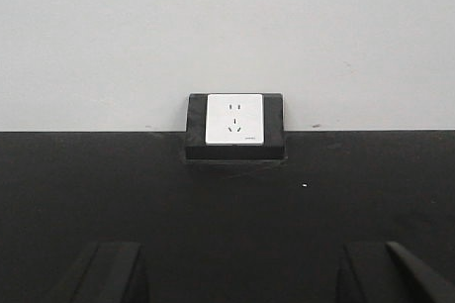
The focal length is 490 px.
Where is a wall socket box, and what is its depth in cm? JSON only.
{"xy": [230, 126], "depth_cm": 72.6}
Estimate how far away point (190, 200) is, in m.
0.644
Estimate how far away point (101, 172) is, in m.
0.703
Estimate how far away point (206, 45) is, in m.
0.729
